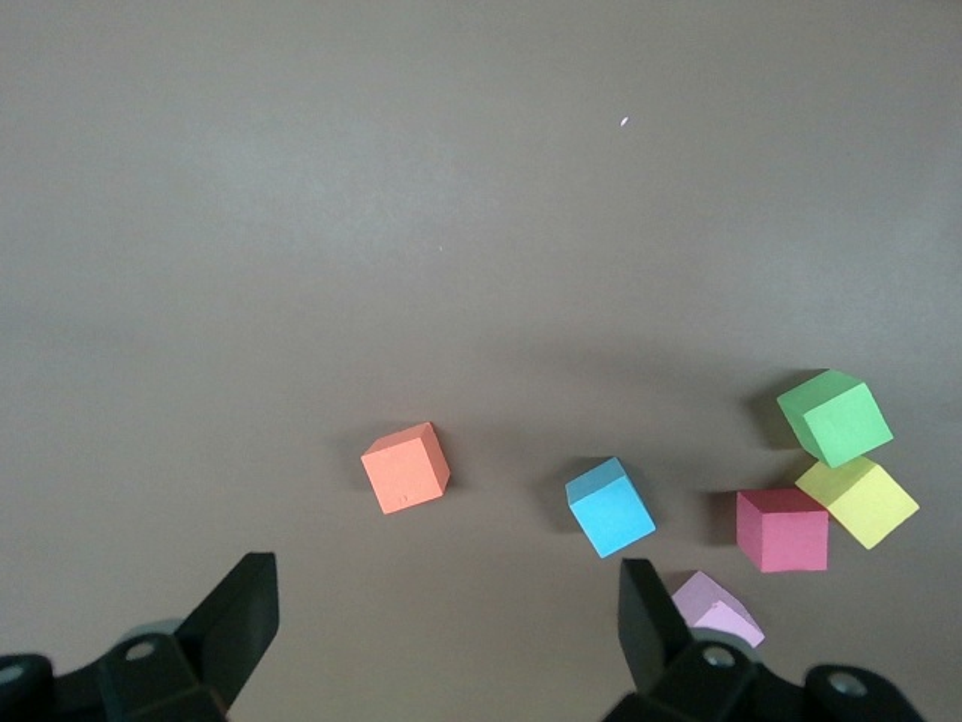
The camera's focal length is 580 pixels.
1. Taking the top-left corner as the origin, which would have the maximum y pixel coordinate, the yellow block at (860,495) or the pale pink block at (707,605)?
the pale pink block
2. In a left-right flipped copy of this picture, which side would the pink cube at (783,525) be on relative to the red block at (406,465), left or right?
left
3. If the camera turned away from the green block at (833,414) by mistake, from which edge of the view would the green block at (833,414) leave, left or right?
right
4. Would turning the camera to the left make the yellow block at (860,495) drift toward the edge of the frame?
yes
5. If the red block at (406,465) and the pale pink block at (707,605) traded places, would the pale pink block at (707,605) then be on the right or left of the red block at (406,465) in the photo?
left
6. Counting objects from the left edge of the photo, would the yellow block at (860,495) be counted before the pale pink block at (707,605)?
no
